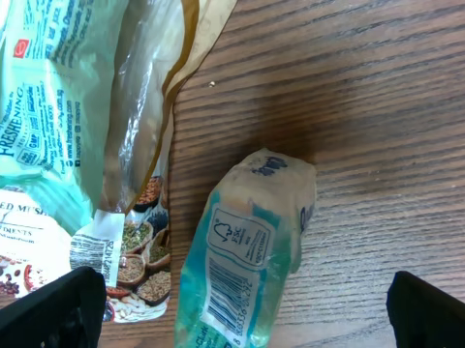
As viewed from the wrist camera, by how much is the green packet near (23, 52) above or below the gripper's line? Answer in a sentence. For the arm to point straight at the green packet near (23, 52), its up/down shift in the gripper's own frame is 0.065 m up.
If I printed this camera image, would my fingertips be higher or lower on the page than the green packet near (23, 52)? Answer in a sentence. The fingertips are lower in the camera image.
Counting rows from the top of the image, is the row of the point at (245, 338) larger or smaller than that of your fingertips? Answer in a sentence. The row number is larger for the point at (245, 338).
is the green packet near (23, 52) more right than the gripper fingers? no
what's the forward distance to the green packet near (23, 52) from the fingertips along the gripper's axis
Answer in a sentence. Along the tool axis, the green packet near (23, 52) sits beyond the tool tip by 0.013 m.
